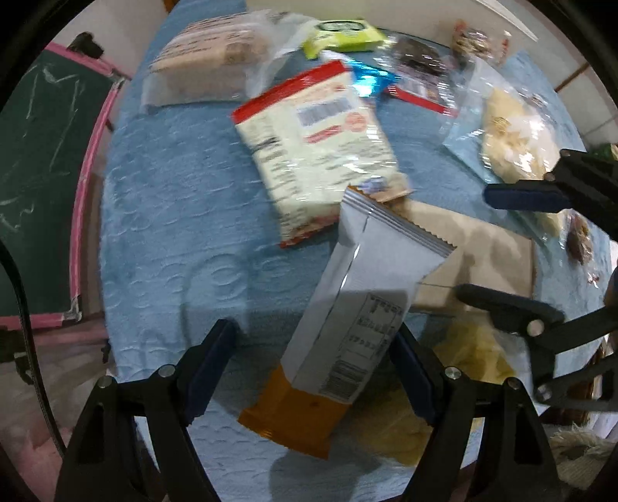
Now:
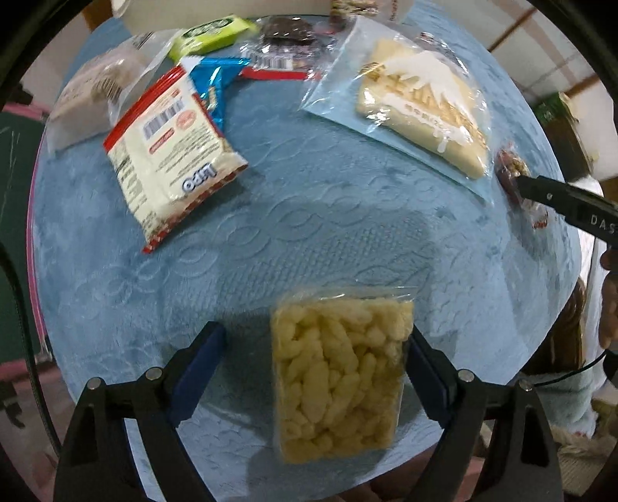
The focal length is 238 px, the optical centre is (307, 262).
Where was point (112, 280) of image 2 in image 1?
[221, 269]
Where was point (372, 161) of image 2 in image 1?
[487, 207]
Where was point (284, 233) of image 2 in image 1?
hidden
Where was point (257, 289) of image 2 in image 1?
hidden
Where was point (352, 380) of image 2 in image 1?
hidden
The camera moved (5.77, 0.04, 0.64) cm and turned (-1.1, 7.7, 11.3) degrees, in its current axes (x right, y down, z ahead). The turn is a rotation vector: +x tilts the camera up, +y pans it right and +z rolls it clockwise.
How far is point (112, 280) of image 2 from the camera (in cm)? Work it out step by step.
Match in image 1: (221, 269)
Lens distortion: too large to triangulate
Estimated depth: about 10.7 cm
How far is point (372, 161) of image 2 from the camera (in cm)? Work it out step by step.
Match in image 1: (487, 207)
Lens distortion: too large to triangulate
Estimated depth: about 13.7 cm
